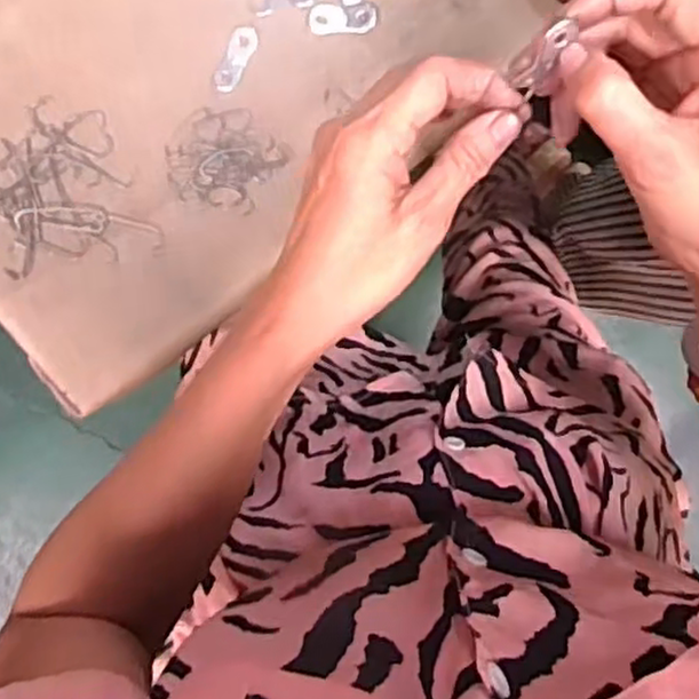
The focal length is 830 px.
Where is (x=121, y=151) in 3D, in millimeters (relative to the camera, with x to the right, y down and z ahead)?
(-130, -114, 476)

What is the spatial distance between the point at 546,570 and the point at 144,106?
33.0cm

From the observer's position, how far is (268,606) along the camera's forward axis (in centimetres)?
34.5

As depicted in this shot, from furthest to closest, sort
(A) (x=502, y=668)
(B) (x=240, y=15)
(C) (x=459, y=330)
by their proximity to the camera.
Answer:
(C) (x=459, y=330), (B) (x=240, y=15), (A) (x=502, y=668)

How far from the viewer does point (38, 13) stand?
46.7 centimetres

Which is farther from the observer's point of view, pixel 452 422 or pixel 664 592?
pixel 452 422

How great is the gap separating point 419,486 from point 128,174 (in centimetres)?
24.3

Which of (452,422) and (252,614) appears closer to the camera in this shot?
(252,614)

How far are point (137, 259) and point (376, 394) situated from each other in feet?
0.630

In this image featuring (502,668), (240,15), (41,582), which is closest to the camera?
(502,668)

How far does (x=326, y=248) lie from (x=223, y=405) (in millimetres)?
86

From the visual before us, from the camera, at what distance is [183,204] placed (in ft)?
1.567

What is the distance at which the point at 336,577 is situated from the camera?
0.357 m

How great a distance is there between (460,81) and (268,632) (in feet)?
0.738

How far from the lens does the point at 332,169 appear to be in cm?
31.3

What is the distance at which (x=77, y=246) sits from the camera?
0.477m

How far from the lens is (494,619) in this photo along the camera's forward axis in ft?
1.085

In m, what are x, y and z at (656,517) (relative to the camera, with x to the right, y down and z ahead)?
(0.191, 0.105, 0.512)

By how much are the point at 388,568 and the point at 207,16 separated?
0.317 m

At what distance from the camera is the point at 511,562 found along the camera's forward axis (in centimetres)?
38.5

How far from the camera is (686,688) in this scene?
0.296 m

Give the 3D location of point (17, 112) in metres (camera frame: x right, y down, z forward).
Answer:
(-0.187, -0.134, 0.469)
